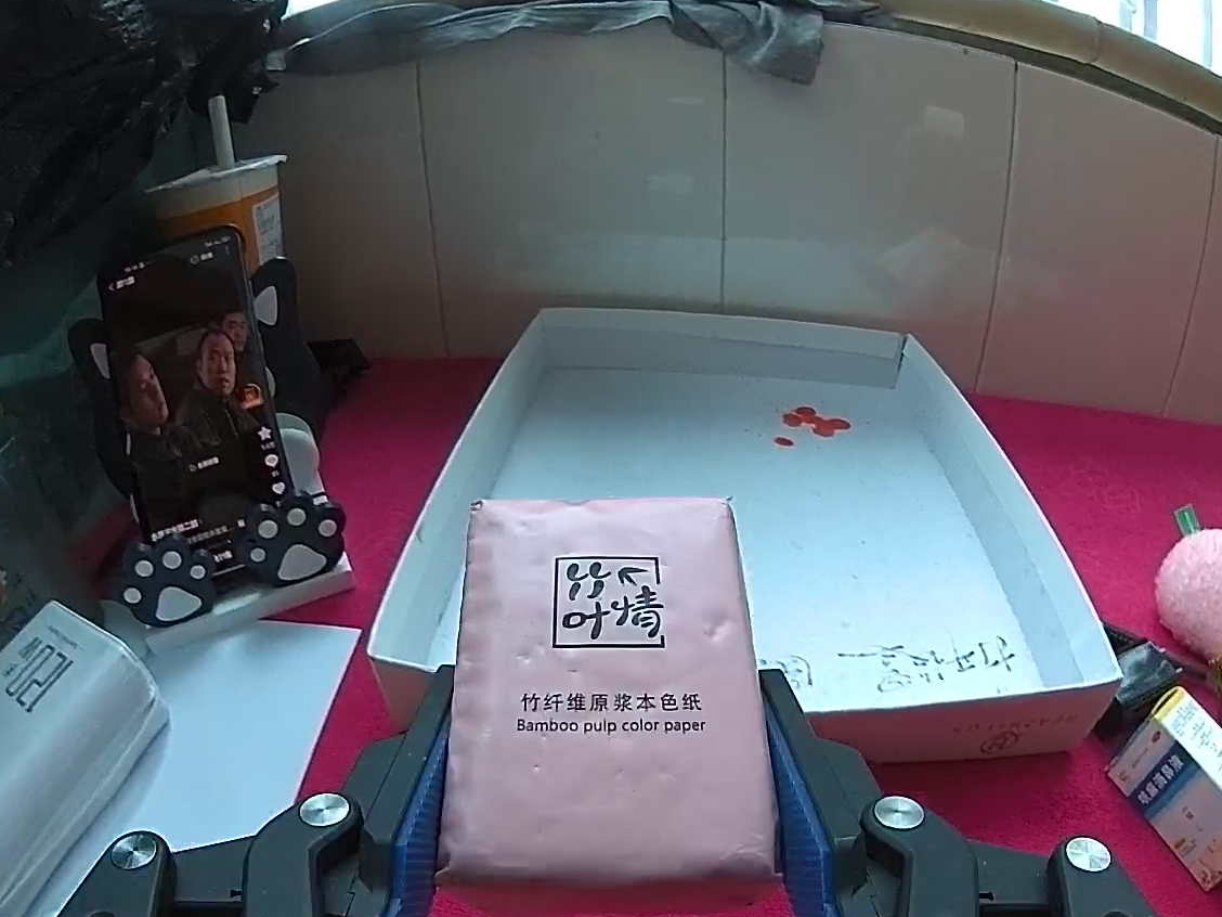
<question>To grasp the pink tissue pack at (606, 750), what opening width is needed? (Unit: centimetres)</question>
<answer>4.7 centimetres.</answer>
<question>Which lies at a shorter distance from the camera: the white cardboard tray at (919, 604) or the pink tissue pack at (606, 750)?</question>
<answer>The pink tissue pack.</answer>
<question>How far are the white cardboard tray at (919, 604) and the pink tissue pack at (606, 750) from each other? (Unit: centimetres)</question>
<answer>21.4 centimetres.</answer>
